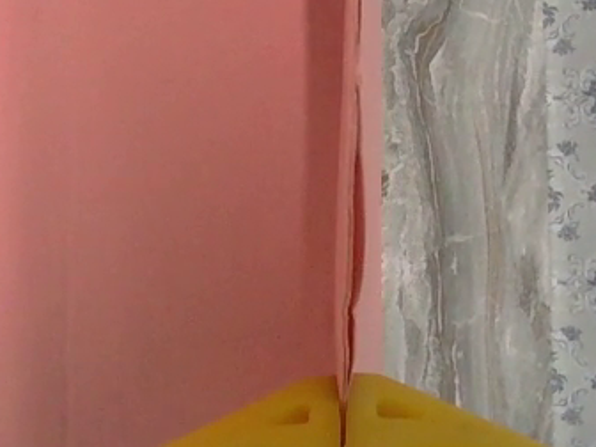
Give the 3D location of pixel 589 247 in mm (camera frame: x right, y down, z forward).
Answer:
(179, 15, 419)

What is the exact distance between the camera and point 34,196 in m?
0.151

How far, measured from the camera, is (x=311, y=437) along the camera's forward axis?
0.252 feet

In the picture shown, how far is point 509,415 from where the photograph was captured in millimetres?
362

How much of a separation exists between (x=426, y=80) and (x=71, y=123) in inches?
7.07

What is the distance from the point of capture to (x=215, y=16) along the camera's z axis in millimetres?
136

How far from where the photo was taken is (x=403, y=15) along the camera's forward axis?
274 millimetres

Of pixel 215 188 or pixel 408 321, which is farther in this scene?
pixel 408 321

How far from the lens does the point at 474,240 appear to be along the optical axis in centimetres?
32.7

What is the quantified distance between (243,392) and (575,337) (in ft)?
1.137

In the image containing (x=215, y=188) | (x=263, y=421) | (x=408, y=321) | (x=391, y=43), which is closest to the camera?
(x=263, y=421)

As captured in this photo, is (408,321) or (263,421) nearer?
(263,421)

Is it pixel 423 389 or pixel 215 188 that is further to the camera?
pixel 423 389

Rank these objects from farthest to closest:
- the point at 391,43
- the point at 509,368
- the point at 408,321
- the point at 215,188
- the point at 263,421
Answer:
the point at 509,368 > the point at 408,321 > the point at 391,43 > the point at 215,188 > the point at 263,421

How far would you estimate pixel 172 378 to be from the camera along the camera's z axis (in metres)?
0.145

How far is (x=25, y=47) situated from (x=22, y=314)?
0.188 ft

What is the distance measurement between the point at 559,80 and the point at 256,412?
15.35 inches

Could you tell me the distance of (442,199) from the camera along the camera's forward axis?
0.995ft

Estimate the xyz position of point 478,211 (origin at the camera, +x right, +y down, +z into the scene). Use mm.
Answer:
(86, -6, 328)

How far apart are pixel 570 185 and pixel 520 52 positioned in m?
0.106

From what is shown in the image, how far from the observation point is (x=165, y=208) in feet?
0.472

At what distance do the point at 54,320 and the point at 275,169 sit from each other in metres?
0.059

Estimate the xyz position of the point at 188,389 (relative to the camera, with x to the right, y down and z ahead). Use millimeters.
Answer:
(-22, 33, 144)
